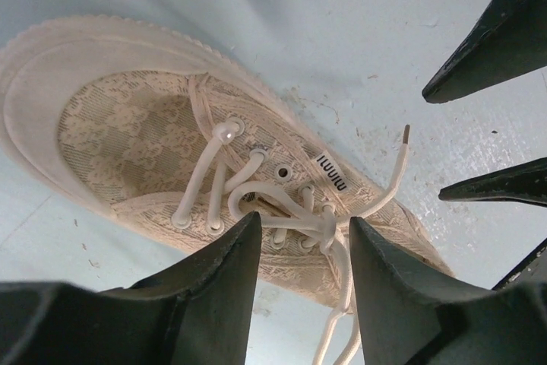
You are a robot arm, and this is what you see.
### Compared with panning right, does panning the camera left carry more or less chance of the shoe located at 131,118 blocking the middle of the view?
more

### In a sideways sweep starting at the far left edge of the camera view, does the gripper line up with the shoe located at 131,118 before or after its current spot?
before

